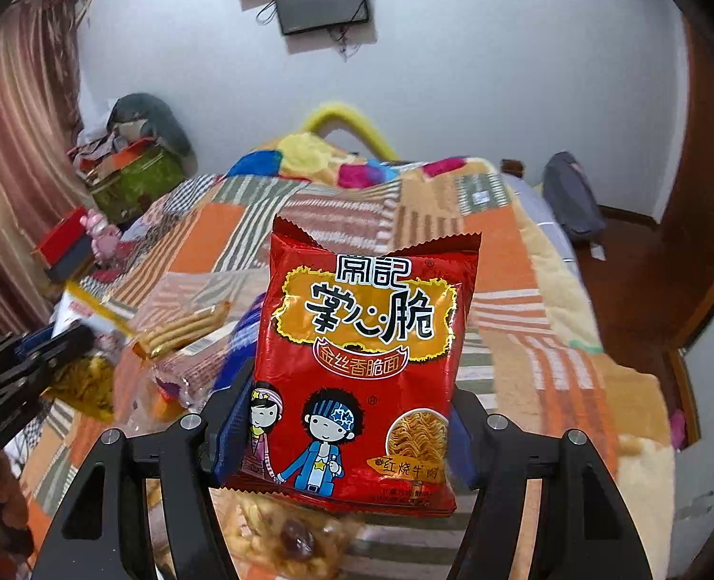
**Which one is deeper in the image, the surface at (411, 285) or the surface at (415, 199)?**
I think the surface at (415, 199).

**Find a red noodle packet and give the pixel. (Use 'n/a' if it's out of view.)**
(364, 372)

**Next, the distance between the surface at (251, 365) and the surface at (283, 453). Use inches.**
They're about 1.4 inches apart.

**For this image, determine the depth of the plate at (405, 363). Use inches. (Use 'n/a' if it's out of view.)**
n/a

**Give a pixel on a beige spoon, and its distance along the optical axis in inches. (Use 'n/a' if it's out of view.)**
n/a

